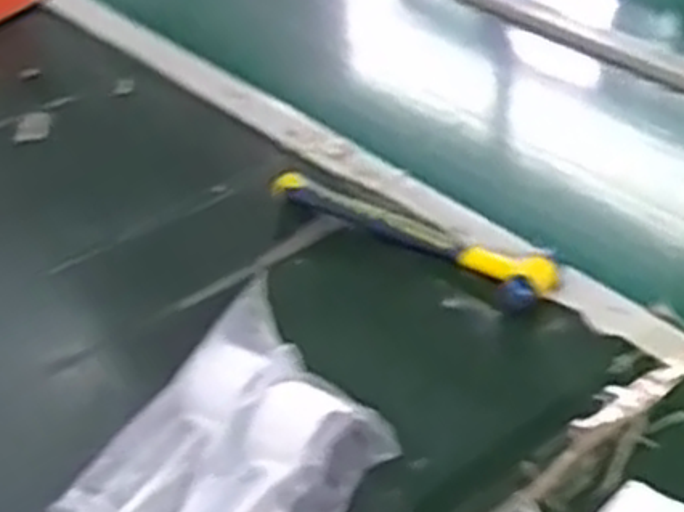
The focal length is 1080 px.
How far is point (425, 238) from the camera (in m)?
0.806
